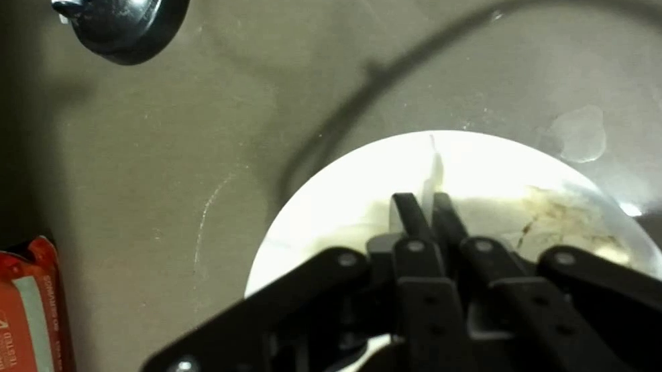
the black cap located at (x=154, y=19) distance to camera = 32 cm
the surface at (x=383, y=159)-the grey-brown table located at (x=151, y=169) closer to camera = the surface at (x=383, y=159)
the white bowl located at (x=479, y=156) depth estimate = 17 cm
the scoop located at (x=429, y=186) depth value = 18 cm
